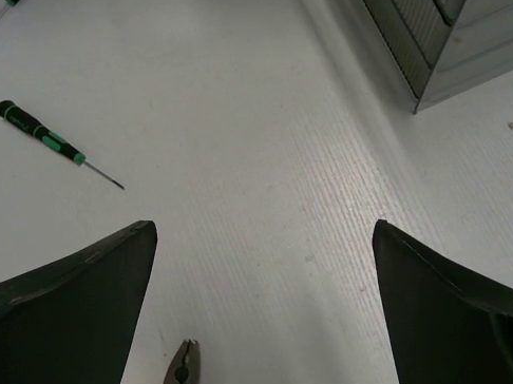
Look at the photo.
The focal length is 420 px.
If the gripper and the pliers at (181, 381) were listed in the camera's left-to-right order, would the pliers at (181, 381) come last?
No

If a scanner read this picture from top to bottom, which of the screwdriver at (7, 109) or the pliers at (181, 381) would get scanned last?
The pliers

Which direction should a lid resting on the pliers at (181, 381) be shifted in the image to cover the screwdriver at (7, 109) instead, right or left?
Left

